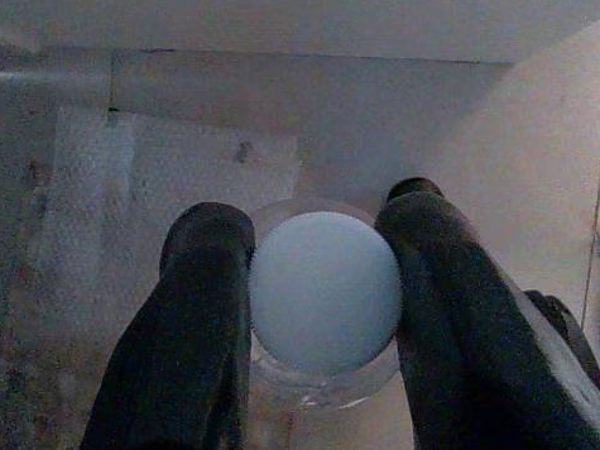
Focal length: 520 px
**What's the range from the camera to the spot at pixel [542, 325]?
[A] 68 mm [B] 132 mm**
[A]

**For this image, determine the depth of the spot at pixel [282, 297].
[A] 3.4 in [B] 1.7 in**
[A]

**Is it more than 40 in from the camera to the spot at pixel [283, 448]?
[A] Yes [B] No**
[B]

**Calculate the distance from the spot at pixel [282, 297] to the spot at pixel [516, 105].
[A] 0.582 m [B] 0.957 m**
[A]

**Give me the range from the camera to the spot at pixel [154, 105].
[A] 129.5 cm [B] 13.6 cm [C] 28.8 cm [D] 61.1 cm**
[D]

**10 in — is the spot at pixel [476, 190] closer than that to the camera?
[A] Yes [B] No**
[B]

